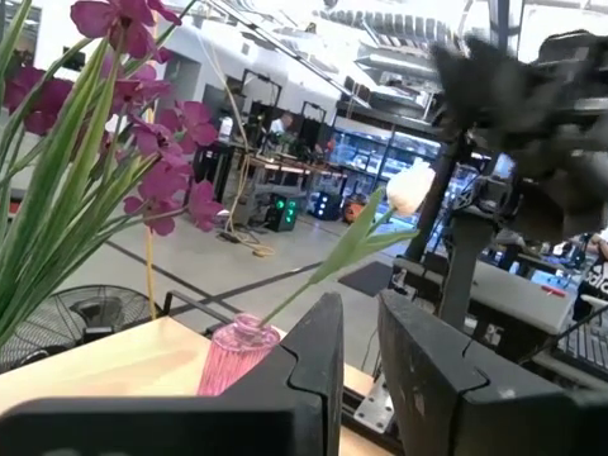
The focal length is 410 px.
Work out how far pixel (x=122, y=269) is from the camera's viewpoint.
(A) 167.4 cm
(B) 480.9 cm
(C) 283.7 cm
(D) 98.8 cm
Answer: C
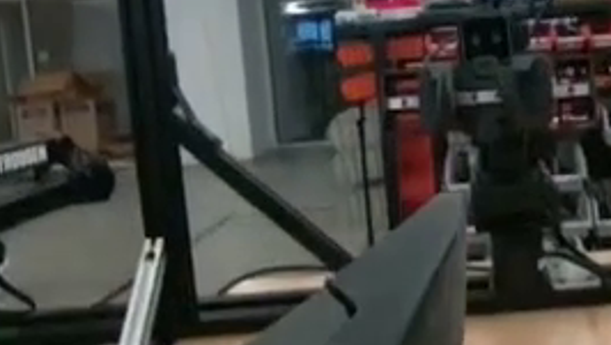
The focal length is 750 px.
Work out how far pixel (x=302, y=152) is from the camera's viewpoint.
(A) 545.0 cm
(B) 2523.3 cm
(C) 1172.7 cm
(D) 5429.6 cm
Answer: A
